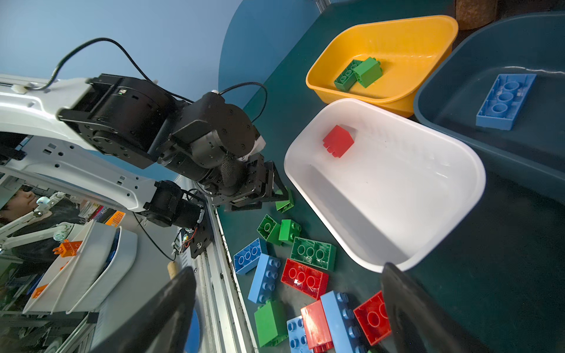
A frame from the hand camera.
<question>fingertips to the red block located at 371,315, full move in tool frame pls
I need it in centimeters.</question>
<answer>Right by 9.8 cm, then down by 15.2 cm, then forward by 6.1 cm</answer>
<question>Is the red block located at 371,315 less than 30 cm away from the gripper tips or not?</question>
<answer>Yes</answer>
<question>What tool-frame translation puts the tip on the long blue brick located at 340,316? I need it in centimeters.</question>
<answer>Right by 6.4 cm, then down by 15.7 cm, then forward by 6.2 cm</answer>
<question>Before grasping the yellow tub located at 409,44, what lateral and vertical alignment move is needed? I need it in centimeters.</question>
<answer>Right by 23.5 cm, then up by 10.3 cm</answer>
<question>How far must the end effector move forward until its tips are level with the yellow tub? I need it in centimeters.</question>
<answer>Roughly 35.2 cm</answer>
